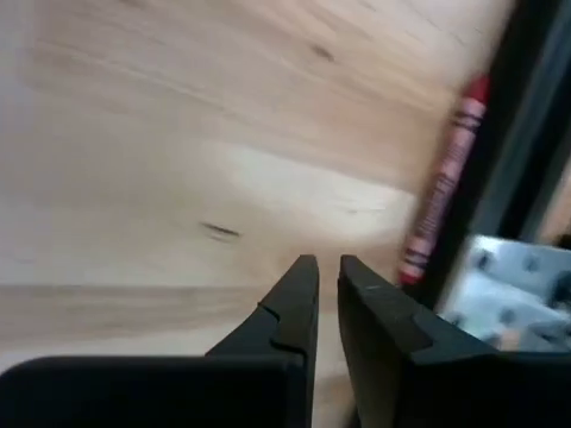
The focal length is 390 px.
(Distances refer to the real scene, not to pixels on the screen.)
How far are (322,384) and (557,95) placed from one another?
17.3 cm

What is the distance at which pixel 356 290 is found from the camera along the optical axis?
0.083m

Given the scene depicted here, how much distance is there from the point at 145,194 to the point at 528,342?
25.1cm

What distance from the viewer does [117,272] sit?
102 mm

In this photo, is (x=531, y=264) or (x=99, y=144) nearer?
(x=99, y=144)

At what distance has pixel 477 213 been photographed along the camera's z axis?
0.157 m

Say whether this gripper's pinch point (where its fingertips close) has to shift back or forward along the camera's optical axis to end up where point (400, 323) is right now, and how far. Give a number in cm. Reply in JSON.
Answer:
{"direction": "back", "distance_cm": 4.1}

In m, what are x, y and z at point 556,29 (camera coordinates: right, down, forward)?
(0.105, -0.071, 0.144)

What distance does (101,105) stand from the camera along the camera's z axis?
87 millimetres

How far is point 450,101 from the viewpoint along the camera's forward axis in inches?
5.95

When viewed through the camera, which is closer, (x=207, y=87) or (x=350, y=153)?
(x=207, y=87)

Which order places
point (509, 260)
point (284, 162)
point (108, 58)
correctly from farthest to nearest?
point (509, 260) → point (284, 162) → point (108, 58)

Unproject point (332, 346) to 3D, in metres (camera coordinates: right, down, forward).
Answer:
(0.020, 0.056, 0.164)

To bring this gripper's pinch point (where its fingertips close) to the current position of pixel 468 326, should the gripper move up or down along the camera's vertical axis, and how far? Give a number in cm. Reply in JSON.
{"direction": "down", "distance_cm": 3.6}

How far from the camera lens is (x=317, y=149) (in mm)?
124

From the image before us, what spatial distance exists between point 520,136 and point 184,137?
0.448 ft

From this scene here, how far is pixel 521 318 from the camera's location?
21.3 centimetres

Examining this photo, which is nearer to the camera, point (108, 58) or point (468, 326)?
point (108, 58)

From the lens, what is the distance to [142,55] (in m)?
0.088

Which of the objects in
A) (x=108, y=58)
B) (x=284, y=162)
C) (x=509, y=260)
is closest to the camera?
(x=108, y=58)

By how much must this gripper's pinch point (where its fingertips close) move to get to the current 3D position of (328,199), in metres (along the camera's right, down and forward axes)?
(0.001, -0.023, 0.025)

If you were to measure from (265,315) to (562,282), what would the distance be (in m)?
0.239

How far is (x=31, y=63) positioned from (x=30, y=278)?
4.8 cm

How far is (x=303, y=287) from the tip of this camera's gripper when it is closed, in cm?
2.7

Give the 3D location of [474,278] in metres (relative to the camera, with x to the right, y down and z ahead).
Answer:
(0.082, 0.028, 0.165)

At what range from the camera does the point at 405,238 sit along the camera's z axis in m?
0.166
